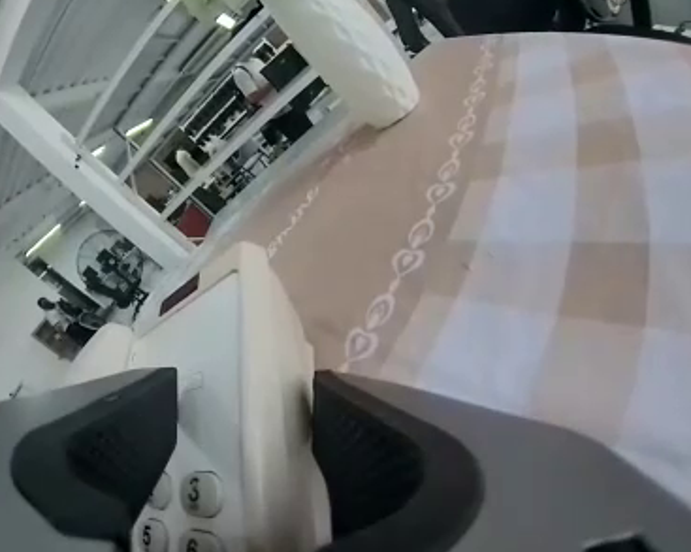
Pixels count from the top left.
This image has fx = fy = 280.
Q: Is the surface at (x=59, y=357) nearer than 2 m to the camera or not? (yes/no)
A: no
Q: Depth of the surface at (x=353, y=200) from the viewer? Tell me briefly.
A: Roughly 0.227 m from the viewpoint.
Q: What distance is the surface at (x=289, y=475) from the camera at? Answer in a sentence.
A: That's 0.083 m.
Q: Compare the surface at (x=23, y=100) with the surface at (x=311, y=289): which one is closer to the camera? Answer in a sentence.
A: The surface at (x=311, y=289) is in front.
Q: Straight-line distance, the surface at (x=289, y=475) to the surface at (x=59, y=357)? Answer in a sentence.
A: I'd say 5.303 m.
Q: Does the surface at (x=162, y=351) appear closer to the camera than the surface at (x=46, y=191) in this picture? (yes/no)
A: yes
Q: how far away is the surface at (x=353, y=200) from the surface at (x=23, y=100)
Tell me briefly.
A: Just about 2.548 m.
